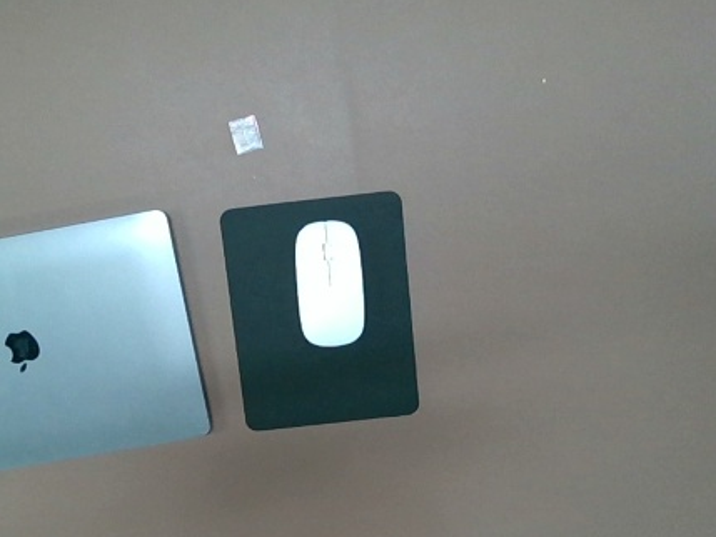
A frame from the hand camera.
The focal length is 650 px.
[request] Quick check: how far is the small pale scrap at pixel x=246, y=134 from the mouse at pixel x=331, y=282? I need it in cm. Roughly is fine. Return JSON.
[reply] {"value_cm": 15}
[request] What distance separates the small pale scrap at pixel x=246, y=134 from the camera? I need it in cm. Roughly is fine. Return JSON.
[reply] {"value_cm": 57}
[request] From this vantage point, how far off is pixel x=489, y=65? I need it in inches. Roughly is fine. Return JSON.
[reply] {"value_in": 23}
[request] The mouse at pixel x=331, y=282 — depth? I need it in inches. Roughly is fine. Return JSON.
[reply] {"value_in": 23}
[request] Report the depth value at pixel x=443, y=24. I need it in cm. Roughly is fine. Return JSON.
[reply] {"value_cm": 58}
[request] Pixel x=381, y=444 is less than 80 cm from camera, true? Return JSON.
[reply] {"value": true}
